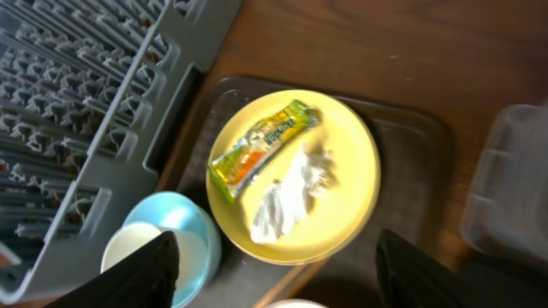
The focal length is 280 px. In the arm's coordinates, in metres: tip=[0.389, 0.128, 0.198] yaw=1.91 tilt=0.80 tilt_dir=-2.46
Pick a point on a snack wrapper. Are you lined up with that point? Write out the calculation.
Snack wrapper: at (235, 168)
Spot straight below the gripper: (335, 247)
Error right in the picture ~ -0.106 m
Error up in the picture ~ 0.084 m
Picture right, in the arm's axes = (cos(yaw), sin(yaw)) = (cos(1.91), sin(1.91)) = (-0.333, 0.943)
Picture up, in the arm's axes = (-sin(yaw), cos(yaw)) = (-0.943, -0.333)
Move = error right * picture right + error up * picture up = -0.106 * (-0.333, 0.943) + 0.084 * (-0.943, -0.333) = (-0.044, -0.128) m
Target = tip + move = (0.389, 0.128) + (-0.044, -0.128) = (0.345, 0.000) m
Length of the move = sqrt((-0.044)**2 + (-0.128)**2) = 0.135 m
Lined up (within 0.02 m)? 0.135 >= 0.02, so no
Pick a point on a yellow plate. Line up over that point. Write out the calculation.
Yellow plate: at (339, 214)
Spot straight below the gripper: (335, 247)
Error right in the picture ~ 0.005 m
Error up in the picture ~ 0.031 m
Picture right, in the arm's axes = (cos(yaw), sin(yaw)) = (cos(1.91), sin(1.91)) = (-0.333, 0.943)
Picture up, in the arm's axes = (-sin(yaw), cos(yaw)) = (-0.943, -0.333)
Move = error right * picture right + error up * picture up = 0.005 * (-0.333, 0.943) + 0.031 * (-0.943, -0.333) = (-0.031, -0.006) m
Target = tip + move = (0.389, 0.128) + (-0.031, -0.006) = (0.358, 0.122) m
Length of the move = sqrt((-0.031)**2 + (-0.006)**2) = 0.032 m
Lined up to begin with (within 0.02 m)? 0.032 >= 0.02, so no
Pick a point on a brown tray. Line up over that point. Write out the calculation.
Brown tray: at (252, 282)
Spot straight below the gripper: (335, 247)
Error right in the picture ~ -0.092 m
Error up in the picture ~ -0.038 m
Picture right, in the arm's axes = (cos(yaw), sin(yaw)) = (cos(1.91), sin(1.91)) = (-0.333, 0.943)
Picture up, in the arm's axes = (-sin(yaw), cos(yaw)) = (-0.943, -0.333)
Move = error right * picture right + error up * picture up = -0.092 * (-0.333, 0.943) + (-0.038) * (-0.943, -0.333) = (0.066, -0.074) m
Target = tip + move = (0.389, 0.128) + (0.066, -0.074) = (0.455, 0.054) m
Length of the move = sqrt(0.066**2 + (-0.074)**2) = 0.099 m
Lined up to begin with (within 0.02 m)? 0.099 >= 0.02, so no
